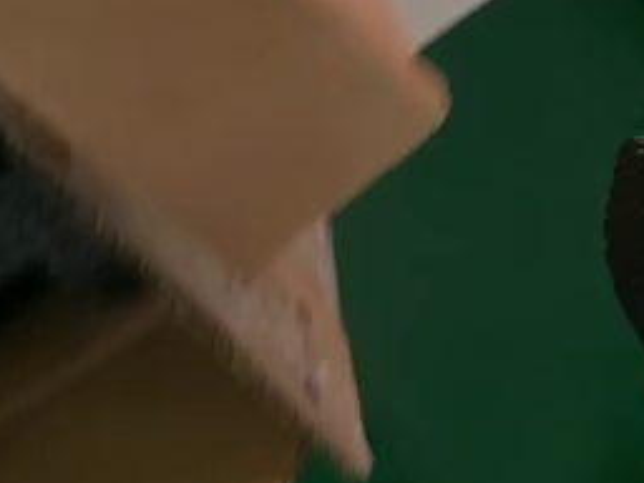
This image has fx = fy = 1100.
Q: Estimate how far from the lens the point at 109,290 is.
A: about 49.1 cm
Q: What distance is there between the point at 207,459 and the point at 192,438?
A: about 1.2 cm
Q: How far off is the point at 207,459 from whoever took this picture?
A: about 44.7 cm
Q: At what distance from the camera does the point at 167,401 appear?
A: about 46.8 cm
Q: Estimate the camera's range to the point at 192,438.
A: about 45.4 cm
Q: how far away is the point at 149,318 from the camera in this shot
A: about 48.7 cm
